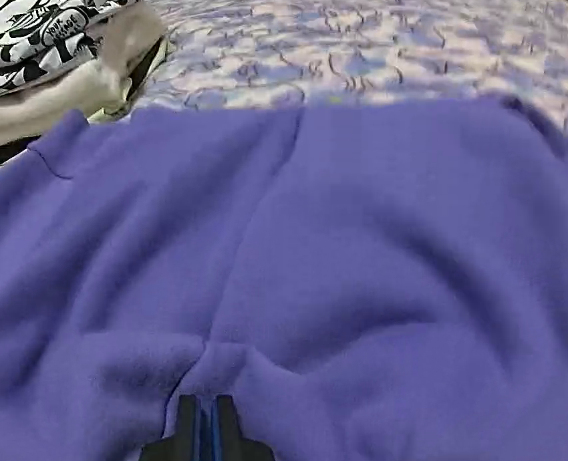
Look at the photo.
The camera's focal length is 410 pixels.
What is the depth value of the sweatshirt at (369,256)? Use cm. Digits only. 14
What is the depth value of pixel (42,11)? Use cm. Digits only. 39
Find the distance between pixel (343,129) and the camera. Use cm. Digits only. 20
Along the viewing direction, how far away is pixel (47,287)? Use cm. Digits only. 14
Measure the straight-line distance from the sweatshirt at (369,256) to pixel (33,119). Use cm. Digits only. 40
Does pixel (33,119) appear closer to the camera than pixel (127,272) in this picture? No.
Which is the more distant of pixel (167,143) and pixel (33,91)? pixel (33,91)
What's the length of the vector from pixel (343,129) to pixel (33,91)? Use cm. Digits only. 34
